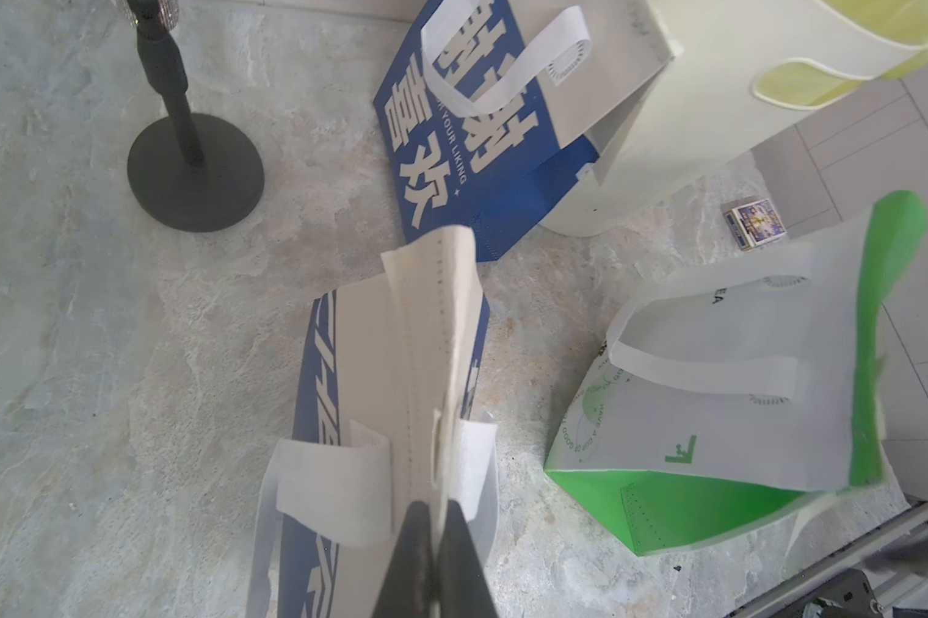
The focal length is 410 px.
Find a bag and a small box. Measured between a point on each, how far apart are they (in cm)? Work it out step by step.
Bag: pixel (721, 419), depth ≈ 25.1 cm
Small box: pixel (754, 221), depth ≈ 62.1 cm
Offset across the image ≈ 35.1 cm
Depth offset = 62.1 - 25.1 = 37.0 cm
Total distance = √(offset across the image² + depth offset²) = √(35.1² + 37.0²) = 51.0 cm
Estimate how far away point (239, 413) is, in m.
0.34
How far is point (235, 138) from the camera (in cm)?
39.0
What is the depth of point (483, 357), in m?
0.42
